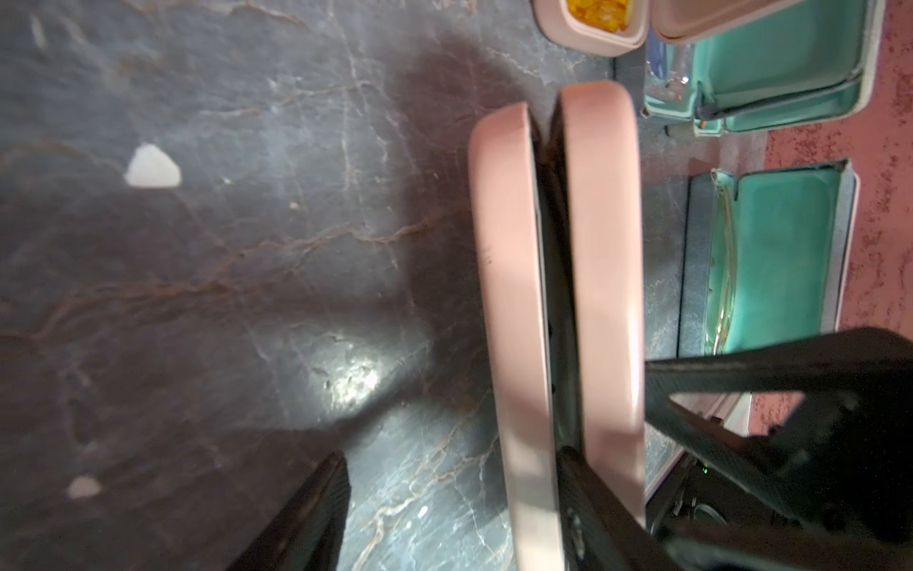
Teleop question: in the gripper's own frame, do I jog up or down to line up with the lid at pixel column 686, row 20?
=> up
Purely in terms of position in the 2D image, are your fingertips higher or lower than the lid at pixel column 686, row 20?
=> lower
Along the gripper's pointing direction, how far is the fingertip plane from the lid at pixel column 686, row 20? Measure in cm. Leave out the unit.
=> 11.9
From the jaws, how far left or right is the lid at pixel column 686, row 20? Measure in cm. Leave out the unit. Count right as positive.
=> +10.7
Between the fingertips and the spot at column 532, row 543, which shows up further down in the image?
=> the spot at column 532, row 543
